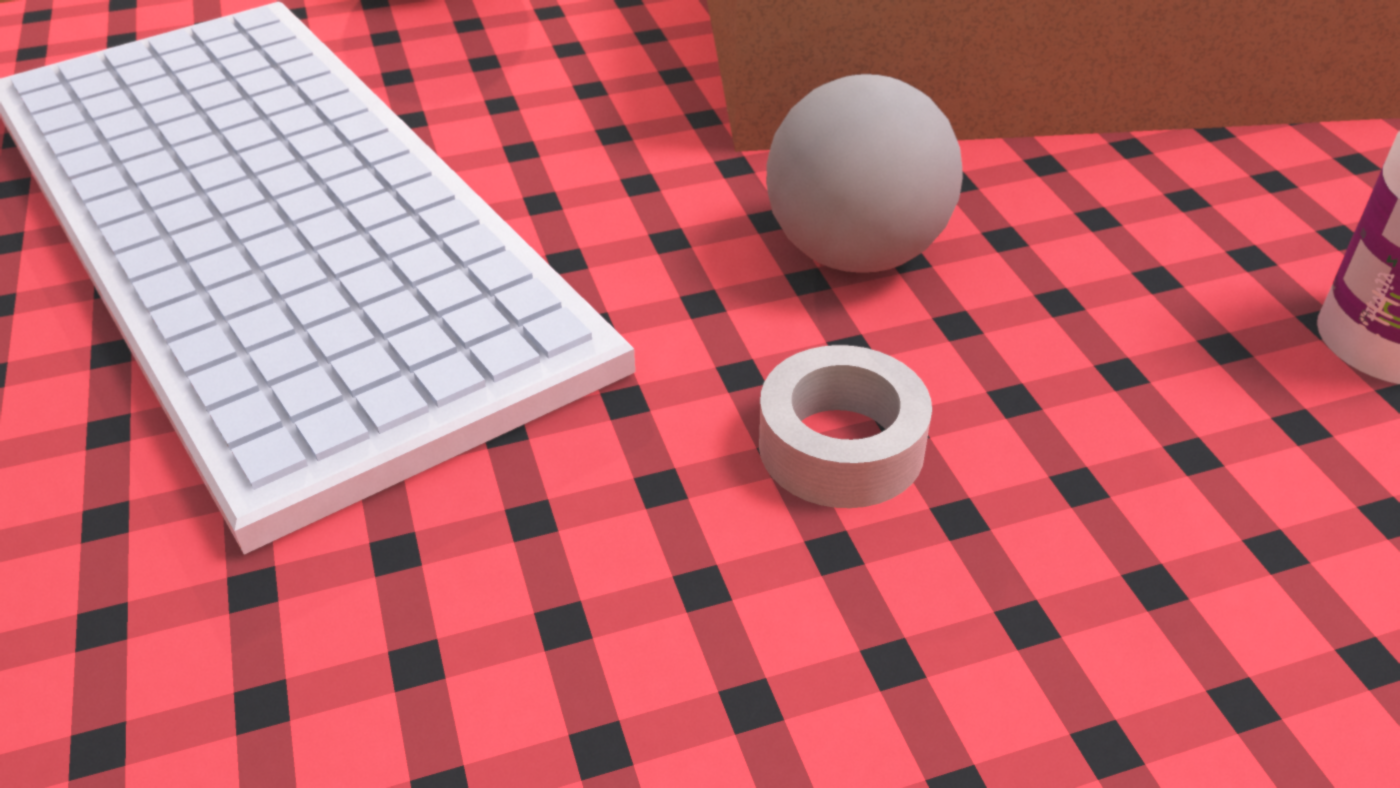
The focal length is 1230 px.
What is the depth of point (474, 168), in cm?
48.8
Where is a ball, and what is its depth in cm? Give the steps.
Position in the image: (864, 173)
Edges: (794, 243), (934, 103)
Size in pixels = √((934 − 794)² + (243 − 103)²) = 198 px
Actual size ≈ 6.4 cm
Distance = focal length × actual size ÷ size in pixels = 1230 × 6.4 ÷ 198 = 39.8 cm
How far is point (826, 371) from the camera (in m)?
0.37
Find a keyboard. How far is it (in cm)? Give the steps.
Position in the image: (296, 267)
Edges: (122, 334), (439, 158)
Size in pixels = √((439 − 122)² + (334 − 158)²) = 363 px
Actual size ≈ 13.2 cm
Distance = focal length × actual size ÷ size in pixels = 1230 × 13.2 ÷ 363 = 44.7 cm
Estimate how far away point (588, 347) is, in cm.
38.7
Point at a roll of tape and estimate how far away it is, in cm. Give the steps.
Position in the image: (841, 461)
Edges: (760, 420), (927, 432)
Size in pixels = √((927 − 760)² + (432 − 420)²) = 167 px
Actual size ≈ 4.8 cm
Distance = focal length × actual size ÷ size in pixels = 1230 × 4.8 ÷ 167 = 35.4 cm
